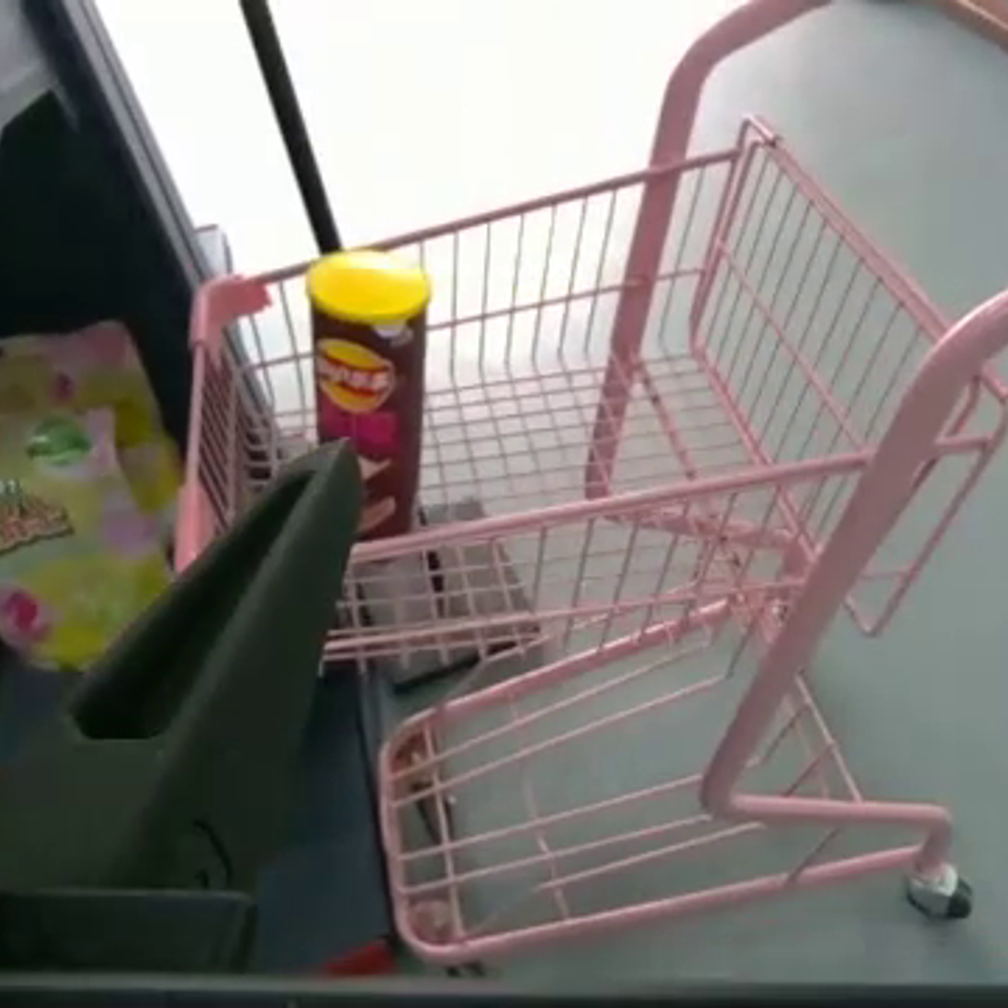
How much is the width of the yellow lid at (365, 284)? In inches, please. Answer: The yellow lid at (365, 284): about 2.6 in.
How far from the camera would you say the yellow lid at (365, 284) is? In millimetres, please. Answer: Looks like 520 mm.
